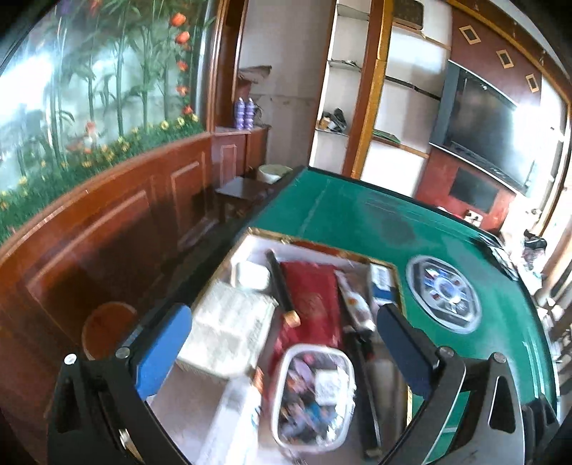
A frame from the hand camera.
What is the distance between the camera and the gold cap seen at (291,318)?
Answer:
225 millimetres
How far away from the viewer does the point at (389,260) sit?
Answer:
377 millimetres
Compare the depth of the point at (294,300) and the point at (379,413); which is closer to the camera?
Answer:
the point at (379,413)
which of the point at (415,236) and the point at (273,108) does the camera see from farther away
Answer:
the point at (273,108)
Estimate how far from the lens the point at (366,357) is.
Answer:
203 millimetres
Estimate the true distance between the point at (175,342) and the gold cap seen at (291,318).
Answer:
159 millimetres
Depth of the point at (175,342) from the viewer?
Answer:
81 millimetres
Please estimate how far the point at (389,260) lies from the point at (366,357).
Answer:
223 millimetres
